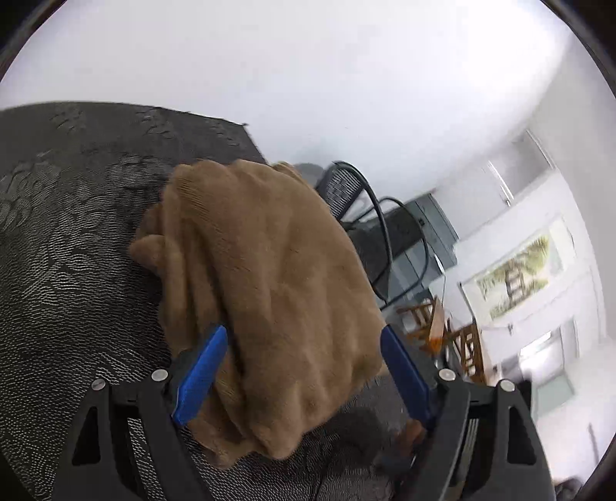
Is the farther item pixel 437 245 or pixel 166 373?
pixel 437 245

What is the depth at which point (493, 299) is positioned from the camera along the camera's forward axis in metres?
2.624

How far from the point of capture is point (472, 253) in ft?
9.184

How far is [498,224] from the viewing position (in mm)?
2490

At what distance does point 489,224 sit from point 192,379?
372.9cm

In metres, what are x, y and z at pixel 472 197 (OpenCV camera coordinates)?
(2.434, -0.917, 2.686)

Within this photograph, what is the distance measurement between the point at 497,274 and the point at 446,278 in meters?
0.844

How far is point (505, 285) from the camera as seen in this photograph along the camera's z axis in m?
2.489

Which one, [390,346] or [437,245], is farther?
[437,245]

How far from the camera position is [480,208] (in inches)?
104.04

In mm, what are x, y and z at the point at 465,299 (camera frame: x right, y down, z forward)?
(2398, 579, 2898)

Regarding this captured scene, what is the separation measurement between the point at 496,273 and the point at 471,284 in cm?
44.3

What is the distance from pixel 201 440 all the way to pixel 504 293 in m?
3.855

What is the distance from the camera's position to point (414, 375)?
2.78 inches

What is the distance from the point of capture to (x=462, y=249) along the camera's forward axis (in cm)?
289.5

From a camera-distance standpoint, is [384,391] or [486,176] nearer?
[384,391]

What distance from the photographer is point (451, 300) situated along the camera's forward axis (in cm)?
302.9
